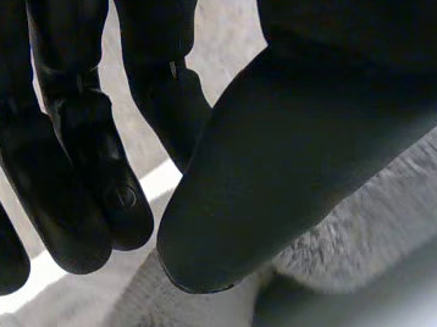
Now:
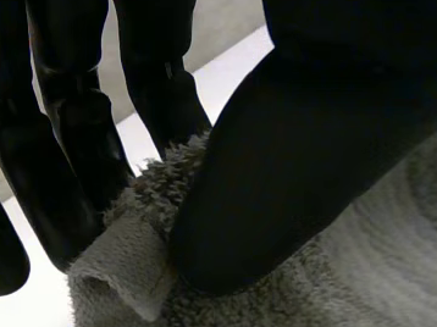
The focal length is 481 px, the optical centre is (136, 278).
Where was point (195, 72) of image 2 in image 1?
hidden
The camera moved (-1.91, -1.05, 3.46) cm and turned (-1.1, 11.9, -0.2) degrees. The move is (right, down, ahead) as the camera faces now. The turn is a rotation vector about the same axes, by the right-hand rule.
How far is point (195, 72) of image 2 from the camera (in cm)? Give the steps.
In image 1: hidden, so can't triangulate
Estimated depth: about 65.9 cm
